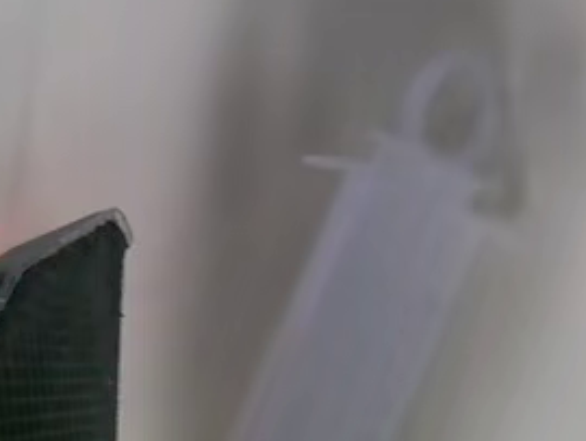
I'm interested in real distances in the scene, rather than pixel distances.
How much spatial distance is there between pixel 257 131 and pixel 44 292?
0.14m

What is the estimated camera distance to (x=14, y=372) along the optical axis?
7.5 centimetres

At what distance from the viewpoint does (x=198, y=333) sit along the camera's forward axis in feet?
0.72

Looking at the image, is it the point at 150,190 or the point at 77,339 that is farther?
the point at 150,190

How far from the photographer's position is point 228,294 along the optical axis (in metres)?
0.22

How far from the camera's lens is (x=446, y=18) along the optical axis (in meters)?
0.21

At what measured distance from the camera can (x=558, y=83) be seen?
0.20m

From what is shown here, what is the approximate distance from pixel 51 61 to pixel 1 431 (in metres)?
0.19

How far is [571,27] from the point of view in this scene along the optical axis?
0.657 ft

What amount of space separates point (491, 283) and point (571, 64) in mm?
56

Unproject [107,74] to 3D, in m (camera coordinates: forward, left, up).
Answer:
(0.239, 0.052, 0.041)

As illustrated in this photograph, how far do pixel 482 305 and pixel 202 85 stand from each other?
0.309 ft

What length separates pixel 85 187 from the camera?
23.6 cm

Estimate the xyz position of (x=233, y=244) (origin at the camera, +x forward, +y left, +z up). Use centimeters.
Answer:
(22.1, 1.5, -0.6)

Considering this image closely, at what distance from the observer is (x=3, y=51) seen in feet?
0.82

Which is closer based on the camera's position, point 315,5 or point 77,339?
point 77,339
